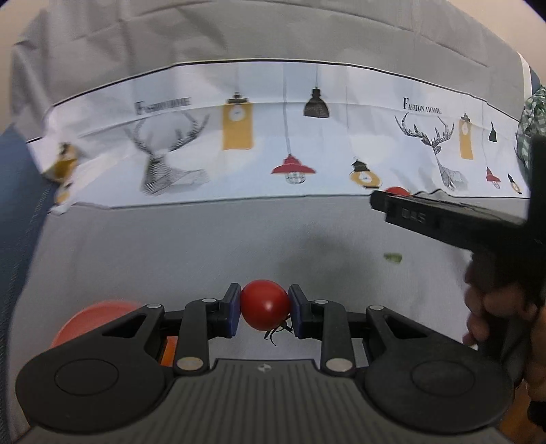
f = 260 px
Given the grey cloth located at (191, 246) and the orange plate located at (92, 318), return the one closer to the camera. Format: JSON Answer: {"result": "orange plate"}
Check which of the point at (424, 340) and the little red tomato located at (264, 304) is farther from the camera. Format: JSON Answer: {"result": "little red tomato located at (264, 304)"}
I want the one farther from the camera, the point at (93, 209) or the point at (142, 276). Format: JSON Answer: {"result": "point at (93, 209)"}
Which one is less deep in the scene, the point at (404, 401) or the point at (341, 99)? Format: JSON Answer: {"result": "point at (404, 401)"}
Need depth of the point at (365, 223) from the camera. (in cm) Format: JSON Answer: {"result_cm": 38.7}
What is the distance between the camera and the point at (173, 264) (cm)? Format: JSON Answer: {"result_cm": 32.8}
